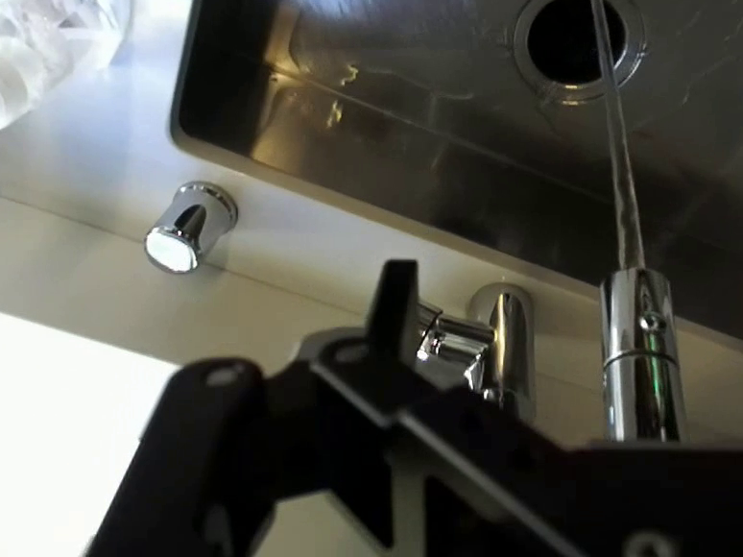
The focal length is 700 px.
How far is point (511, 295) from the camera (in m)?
0.56
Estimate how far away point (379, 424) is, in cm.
9.7
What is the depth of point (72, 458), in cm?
56.5
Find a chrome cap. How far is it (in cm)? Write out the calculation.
Pixel: (189, 227)
Edges: (163, 270), (220, 187)
Apparent size = √((220 − 163)² + (270 − 187)²) = 101 px
Physical size ≈ 7.3 cm
Distance from the camera = focal length × physical size / apparent size = 700 × 7.3 / 101 = 50.6 cm
